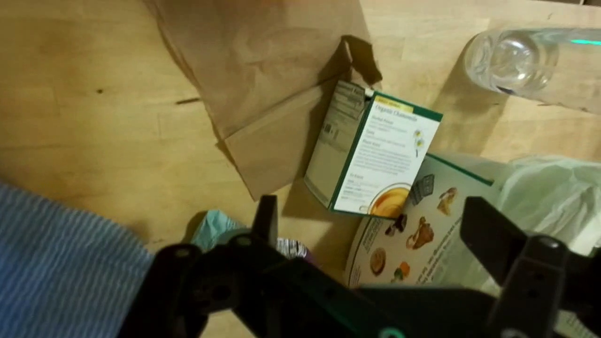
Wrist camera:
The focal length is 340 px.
With the spot at [193, 287] as zero, what's the depth of the spot at [587, 144] (millimetres)? Reply in plain English.
Roughly 407 millimetres farther from the camera.
Depth of the spot at [74, 277] from the viewer (millimetres)? Reply in plain English.
About 306 millimetres from the camera.
Tell me the distance between the spot at [587, 144] and the spot at [324, 106]. I need it in millimetres. Reply in plain English.
Straight line: 428 millimetres.
